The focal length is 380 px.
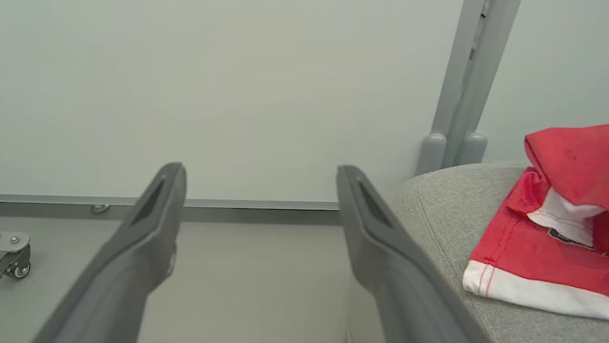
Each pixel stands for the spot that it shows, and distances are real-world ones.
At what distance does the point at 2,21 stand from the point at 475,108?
78.2 cm

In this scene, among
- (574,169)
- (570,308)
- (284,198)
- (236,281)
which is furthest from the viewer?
(284,198)

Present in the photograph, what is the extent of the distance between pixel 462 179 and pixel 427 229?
0.246 ft

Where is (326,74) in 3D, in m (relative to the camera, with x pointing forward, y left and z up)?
(0.614, -0.034, 0.156)

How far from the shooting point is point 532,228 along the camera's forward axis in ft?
1.07

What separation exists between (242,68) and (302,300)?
40.2 cm

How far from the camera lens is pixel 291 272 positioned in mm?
712

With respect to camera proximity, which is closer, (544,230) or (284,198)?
(544,230)

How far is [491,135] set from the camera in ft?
2.31

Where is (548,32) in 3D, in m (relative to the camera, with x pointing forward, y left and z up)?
(0.604, -0.365, 0.210)

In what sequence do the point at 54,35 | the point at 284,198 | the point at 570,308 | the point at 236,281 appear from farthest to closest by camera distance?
the point at 284,198 → the point at 236,281 → the point at 54,35 → the point at 570,308

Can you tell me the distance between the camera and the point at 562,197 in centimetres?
30.6

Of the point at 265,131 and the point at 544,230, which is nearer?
the point at 544,230

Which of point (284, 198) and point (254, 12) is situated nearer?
point (254, 12)

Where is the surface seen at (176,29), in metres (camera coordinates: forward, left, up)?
(0.550, 0.196, 0.220)

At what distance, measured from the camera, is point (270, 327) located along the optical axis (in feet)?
2.02

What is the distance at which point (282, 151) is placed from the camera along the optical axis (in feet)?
2.27

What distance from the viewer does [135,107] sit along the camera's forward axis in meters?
0.62

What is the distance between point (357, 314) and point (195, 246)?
39.4 cm

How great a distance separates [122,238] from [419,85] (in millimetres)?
623

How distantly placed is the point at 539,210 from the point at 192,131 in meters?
0.51

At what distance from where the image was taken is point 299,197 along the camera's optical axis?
750 mm

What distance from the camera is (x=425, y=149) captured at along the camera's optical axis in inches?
27.47
